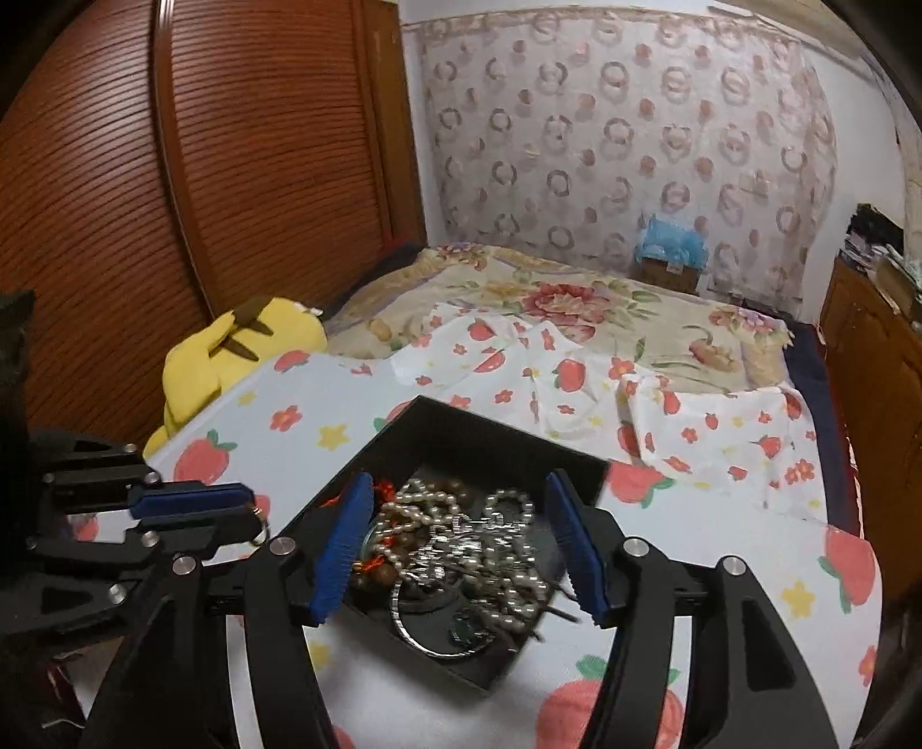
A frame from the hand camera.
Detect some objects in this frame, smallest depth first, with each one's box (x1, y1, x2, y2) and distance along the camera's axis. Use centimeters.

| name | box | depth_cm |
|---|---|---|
| black open box | [309, 396, 607, 690] | 23.5 |
| yellow plush toy | [143, 297, 327, 458] | 51.7 |
| floral blanket | [326, 243, 791, 393] | 80.4 |
| brown cardboard box | [637, 258, 700, 295] | 142.1 |
| blue plastic bag | [636, 215, 708, 270] | 145.2 |

